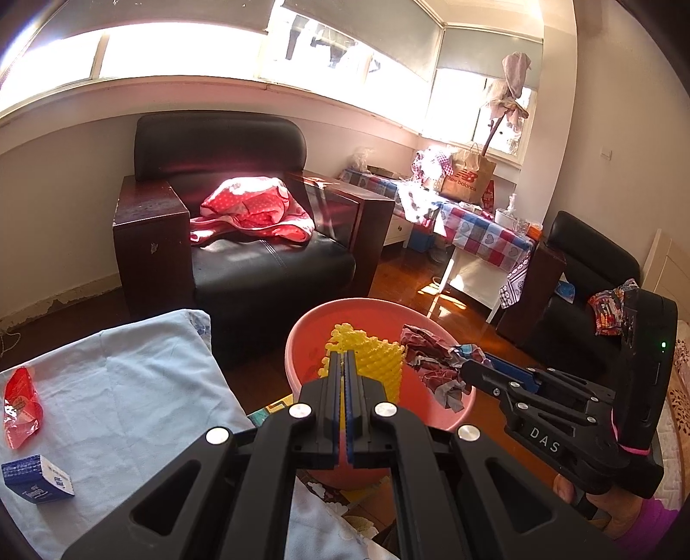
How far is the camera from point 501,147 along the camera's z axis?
61.33 inches

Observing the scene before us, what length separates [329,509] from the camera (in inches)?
6.66

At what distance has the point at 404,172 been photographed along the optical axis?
2.166 metres

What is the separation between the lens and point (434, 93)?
1.795 meters

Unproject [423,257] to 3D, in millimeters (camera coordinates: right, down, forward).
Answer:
(628, -273, 2006)

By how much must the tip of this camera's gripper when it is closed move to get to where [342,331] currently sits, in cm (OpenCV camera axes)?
(0.0, -1.4, 0.7)

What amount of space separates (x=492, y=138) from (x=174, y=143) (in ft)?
6.788

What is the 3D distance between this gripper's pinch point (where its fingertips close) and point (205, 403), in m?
0.179

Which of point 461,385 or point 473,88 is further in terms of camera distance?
point 473,88

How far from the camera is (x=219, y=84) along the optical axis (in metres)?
0.798

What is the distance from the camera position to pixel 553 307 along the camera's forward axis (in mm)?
996

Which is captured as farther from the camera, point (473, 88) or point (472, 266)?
point (473, 88)

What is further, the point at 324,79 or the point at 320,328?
the point at 324,79

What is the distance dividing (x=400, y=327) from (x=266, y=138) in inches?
41.31

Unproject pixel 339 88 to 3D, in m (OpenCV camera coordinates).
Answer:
(-0.024, -1.297, 1.320)

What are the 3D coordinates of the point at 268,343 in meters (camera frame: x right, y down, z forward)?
(-0.243, 0.164, 0.831)

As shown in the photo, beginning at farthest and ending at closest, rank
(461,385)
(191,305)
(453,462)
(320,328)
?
1. (191,305)
2. (320,328)
3. (461,385)
4. (453,462)

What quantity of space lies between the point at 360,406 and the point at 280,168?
1212mm

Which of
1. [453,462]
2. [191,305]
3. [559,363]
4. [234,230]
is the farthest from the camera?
[559,363]

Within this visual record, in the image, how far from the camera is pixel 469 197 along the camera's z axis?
1528 millimetres

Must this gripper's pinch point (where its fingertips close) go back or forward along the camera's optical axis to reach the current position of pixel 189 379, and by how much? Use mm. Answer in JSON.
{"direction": "forward", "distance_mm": 105}

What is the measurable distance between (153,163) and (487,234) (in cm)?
154.8

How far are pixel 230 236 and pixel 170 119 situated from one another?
58.5 centimetres

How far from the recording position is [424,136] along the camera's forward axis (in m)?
1.926

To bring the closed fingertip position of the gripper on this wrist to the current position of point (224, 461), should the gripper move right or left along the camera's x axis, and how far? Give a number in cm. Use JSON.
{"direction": "left", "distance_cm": 3.1}

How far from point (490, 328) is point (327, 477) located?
134.5cm

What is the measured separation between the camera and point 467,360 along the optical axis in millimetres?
182
